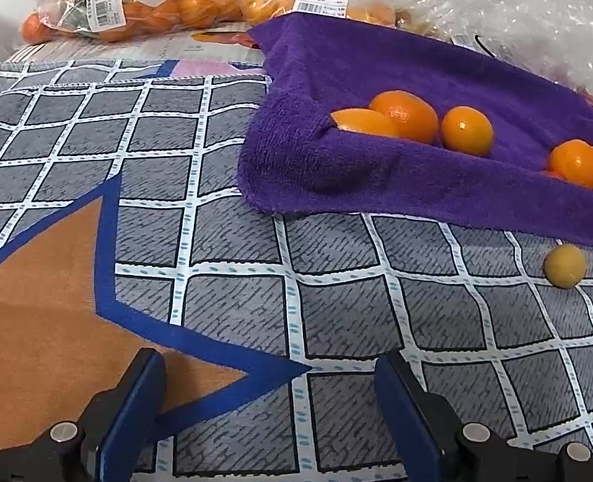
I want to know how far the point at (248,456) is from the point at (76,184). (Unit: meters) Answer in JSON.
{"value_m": 0.148}

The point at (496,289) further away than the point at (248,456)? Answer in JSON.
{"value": true}

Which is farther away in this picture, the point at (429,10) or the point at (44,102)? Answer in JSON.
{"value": "point at (429,10)"}

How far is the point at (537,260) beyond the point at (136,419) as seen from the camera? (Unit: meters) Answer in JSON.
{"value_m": 0.099}

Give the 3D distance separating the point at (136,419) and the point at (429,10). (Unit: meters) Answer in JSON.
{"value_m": 0.433}

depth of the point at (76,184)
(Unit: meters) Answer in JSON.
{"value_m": 0.165}

